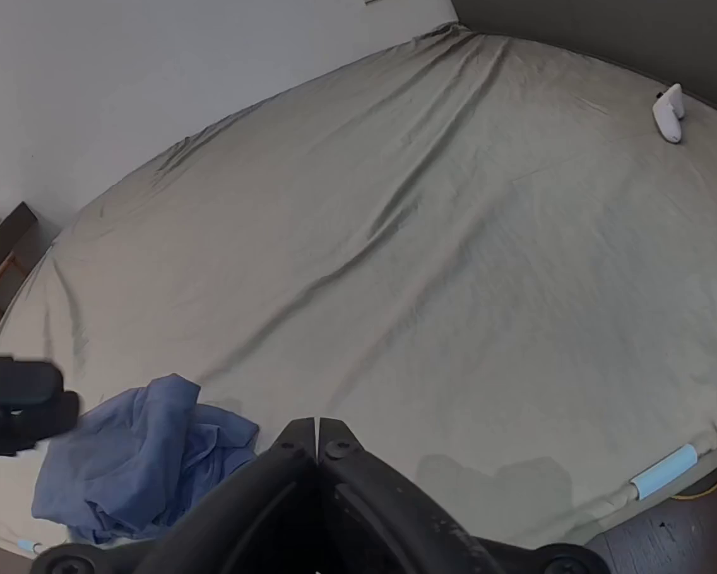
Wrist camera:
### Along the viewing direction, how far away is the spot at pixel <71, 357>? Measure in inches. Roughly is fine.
20 inches

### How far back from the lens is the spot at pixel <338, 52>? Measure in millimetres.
1206 millimetres

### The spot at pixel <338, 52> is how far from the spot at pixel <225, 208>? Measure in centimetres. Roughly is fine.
96 centimetres

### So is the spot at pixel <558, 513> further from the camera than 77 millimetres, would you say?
Yes

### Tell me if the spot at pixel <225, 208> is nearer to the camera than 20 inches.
No

